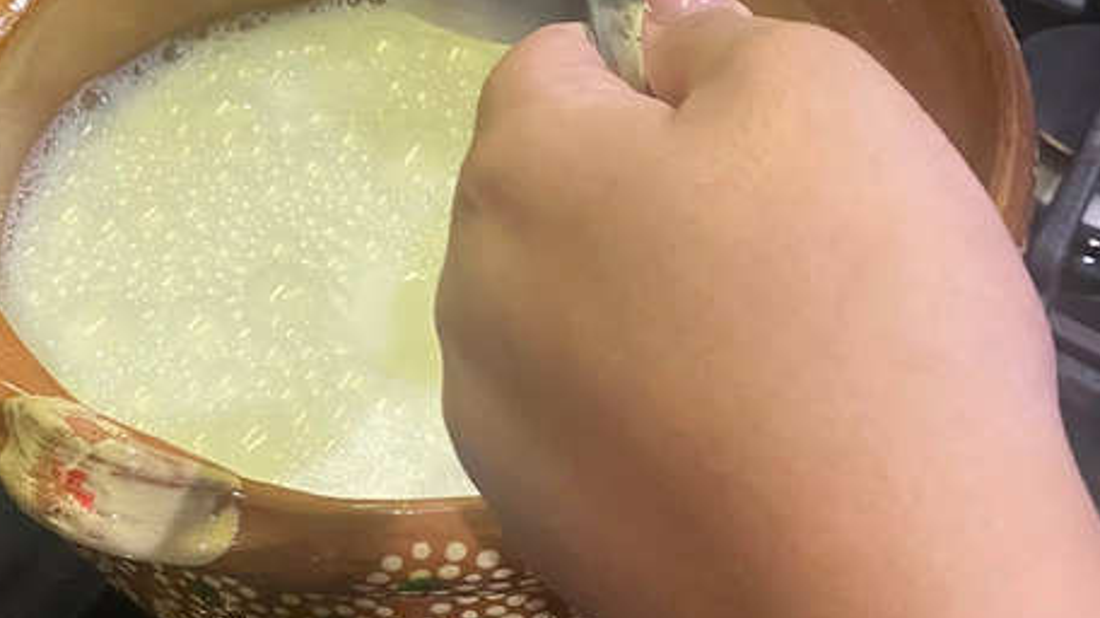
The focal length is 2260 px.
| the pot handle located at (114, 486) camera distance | 39.5 centimeters |
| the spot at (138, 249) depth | 51.7 centimeters |
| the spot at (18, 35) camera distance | 50.5 centimeters |
